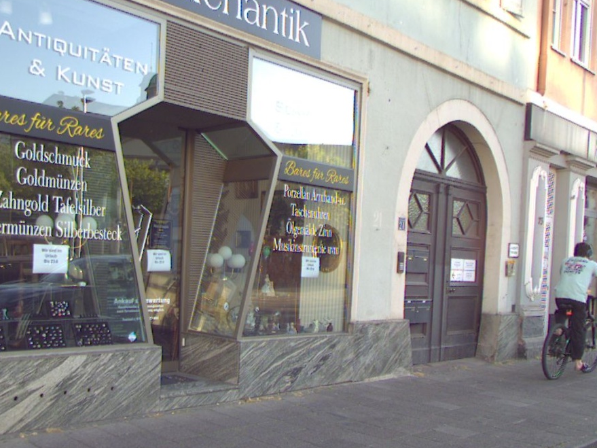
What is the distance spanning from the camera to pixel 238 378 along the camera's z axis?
6.34 m

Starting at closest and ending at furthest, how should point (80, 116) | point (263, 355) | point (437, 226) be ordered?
1. point (80, 116)
2. point (263, 355)
3. point (437, 226)

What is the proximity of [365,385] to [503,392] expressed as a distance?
154cm

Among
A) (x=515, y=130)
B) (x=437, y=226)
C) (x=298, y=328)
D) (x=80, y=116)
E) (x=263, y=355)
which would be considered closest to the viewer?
(x=80, y=116)

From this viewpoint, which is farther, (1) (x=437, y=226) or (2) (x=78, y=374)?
(1) (x=437, y=226)

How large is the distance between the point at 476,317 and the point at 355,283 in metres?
3.54

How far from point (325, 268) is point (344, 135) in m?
1.48

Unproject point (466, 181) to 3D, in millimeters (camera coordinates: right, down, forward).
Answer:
(2345, -555, 10220)

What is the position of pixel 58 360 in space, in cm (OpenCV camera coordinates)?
(-179, 98, 480)

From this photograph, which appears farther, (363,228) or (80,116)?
(363,228)

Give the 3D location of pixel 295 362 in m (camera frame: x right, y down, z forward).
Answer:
(-0.05, 1.36, 6.88)

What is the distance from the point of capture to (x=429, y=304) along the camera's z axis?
30.7ft

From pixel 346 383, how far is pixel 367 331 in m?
0.70

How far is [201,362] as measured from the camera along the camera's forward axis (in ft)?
22.1

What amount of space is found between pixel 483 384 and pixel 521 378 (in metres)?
0.92

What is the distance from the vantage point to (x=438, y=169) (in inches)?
382

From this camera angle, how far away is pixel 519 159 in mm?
10996

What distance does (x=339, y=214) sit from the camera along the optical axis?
7.99 m

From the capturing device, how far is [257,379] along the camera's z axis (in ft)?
21.0

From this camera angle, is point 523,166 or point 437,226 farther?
point 523,166

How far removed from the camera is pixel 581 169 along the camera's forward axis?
12.9 m

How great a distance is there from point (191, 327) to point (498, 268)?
5.66 m

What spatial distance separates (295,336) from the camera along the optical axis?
6.90m
